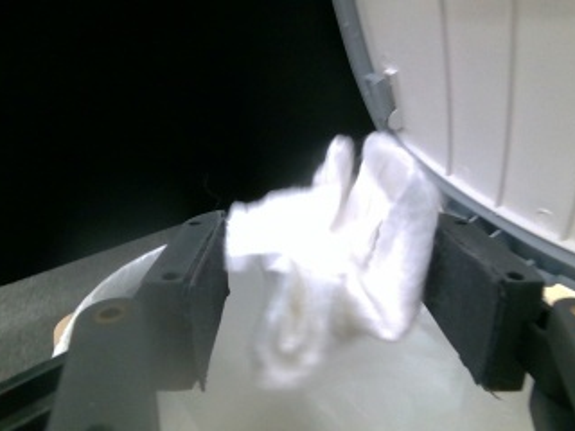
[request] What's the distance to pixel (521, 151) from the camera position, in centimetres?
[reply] 16.2
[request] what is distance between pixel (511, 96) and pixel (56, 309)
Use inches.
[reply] 54.9
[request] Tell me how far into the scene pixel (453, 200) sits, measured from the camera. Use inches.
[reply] 8.5
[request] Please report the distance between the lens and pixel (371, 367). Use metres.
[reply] 0.395
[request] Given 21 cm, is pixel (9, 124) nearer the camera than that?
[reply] no
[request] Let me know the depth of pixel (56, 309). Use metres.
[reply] 1.229
